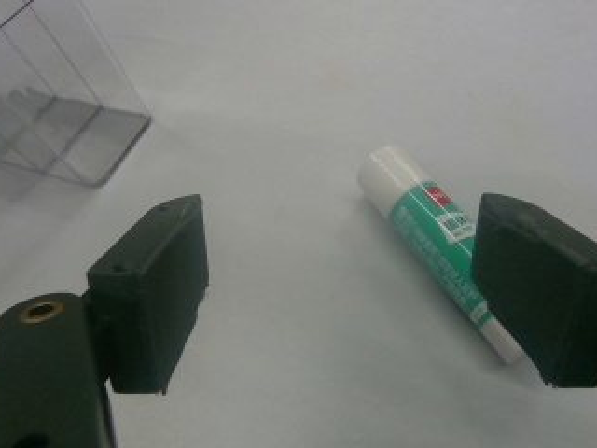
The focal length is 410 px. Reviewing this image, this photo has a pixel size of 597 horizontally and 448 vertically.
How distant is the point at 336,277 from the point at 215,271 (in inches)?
2.19

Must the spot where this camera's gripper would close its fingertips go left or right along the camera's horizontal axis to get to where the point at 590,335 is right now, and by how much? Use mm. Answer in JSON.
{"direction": "right", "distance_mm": 39}

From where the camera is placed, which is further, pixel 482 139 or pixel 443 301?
pixel 482 139

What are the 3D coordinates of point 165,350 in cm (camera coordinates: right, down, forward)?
(-2.6, 2.5, 8.0)

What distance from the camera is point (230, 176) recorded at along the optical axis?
0.217 m

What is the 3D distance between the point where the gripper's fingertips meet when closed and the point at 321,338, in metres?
0.063

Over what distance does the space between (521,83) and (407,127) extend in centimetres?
7.0

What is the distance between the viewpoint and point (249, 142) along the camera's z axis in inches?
8.96

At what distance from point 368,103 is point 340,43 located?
61 millimetres

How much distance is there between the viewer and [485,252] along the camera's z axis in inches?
3.64

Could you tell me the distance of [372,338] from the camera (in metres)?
0.158

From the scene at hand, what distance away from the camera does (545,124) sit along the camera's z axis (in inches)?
7.93

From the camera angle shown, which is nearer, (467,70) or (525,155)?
(525,155)

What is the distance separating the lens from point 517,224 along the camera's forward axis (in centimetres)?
8.2

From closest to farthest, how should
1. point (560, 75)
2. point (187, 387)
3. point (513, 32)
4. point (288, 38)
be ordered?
1. point (187, 387)
2. point (560, 75)
3. point (513, 32)
4. point (288, 38)

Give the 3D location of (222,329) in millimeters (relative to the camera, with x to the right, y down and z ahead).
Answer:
(-31, 44, 171)

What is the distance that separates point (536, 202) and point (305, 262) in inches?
4.24

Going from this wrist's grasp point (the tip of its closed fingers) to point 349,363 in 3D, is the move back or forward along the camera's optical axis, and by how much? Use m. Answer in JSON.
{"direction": "forward", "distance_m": 0.043}

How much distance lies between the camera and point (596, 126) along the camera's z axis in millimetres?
196

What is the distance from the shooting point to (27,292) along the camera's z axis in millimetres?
198

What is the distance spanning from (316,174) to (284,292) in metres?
0.065

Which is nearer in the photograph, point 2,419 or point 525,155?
point 2,419

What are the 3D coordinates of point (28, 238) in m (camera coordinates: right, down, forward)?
(-0.141, 0.007, 0.216)

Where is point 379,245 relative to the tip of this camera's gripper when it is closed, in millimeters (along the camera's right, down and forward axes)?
(24, 3, 68)

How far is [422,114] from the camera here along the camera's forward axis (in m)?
0.218

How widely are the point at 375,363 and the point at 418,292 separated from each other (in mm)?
34

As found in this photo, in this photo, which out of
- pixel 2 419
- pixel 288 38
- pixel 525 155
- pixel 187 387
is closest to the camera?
pixel 2 419
